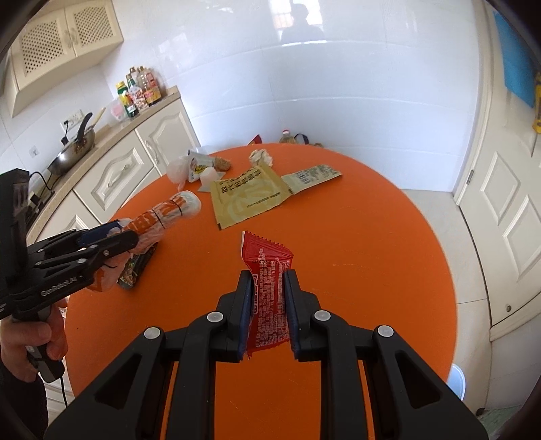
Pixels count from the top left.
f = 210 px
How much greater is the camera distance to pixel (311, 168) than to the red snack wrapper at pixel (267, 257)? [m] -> 0.172 meters.
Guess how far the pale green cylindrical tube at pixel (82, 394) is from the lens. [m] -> There isn't a pale green cylindrical tube in this view.
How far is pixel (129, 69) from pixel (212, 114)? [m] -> 0.702 meters.
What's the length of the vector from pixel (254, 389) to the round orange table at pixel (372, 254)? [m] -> 0.166 meters.
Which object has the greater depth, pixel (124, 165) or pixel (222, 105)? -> Pixel (222, 105).
